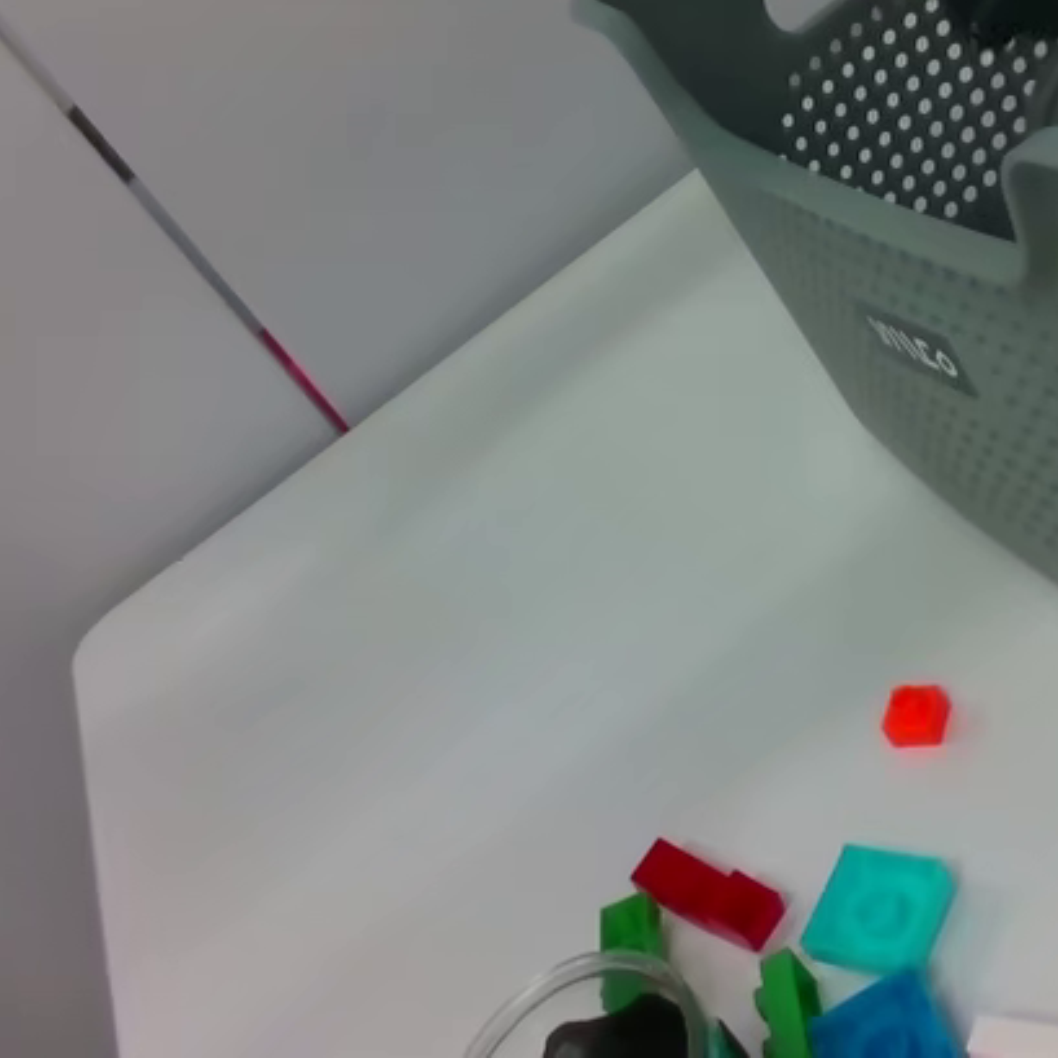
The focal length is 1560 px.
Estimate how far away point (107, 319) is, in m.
0.797
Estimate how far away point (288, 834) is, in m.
0.599
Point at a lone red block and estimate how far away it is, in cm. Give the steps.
Location: (914, 717)
Endpoints: (883, 716), (950, 716)
Size in pixels = 950 - 883 = 67 px
Physical size ~ 2.0 cm
Depth = focal length * physical size / size in pixels = 1560 * 2.0 / 67 = 46.6 cm
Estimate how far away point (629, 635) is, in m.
0.580
